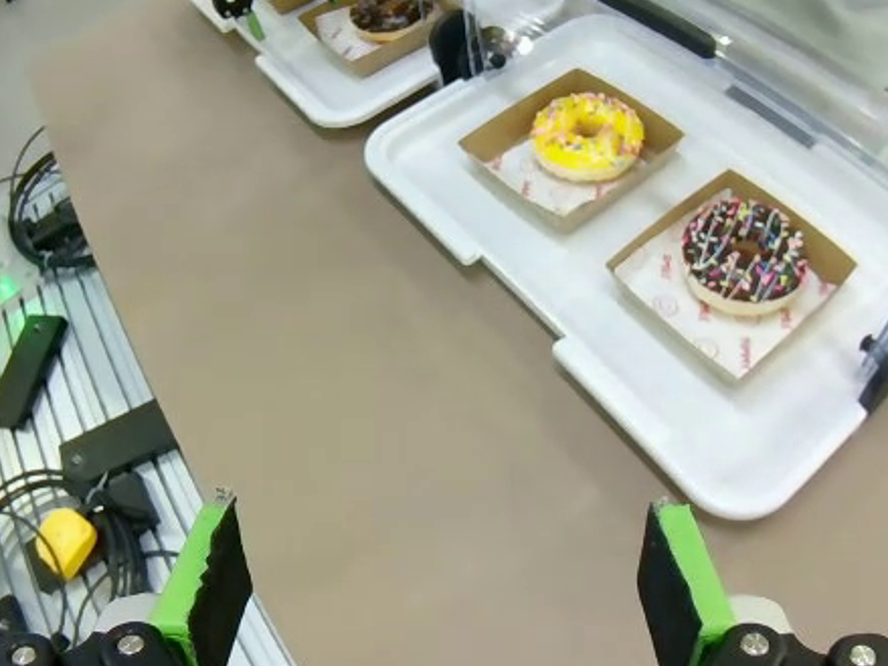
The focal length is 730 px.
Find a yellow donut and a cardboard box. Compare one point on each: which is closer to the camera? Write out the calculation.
Yellow donut: pixel (589, 138), depth ≈ 57.9 cm
Cardboard box: pixel (727, 343), depth ≈ 47.8 cm
Compare the depths: 47.8 < 57.9
Closer: cardboard box
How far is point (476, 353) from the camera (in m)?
0.527
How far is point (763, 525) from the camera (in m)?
0.413
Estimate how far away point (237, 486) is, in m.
0.506
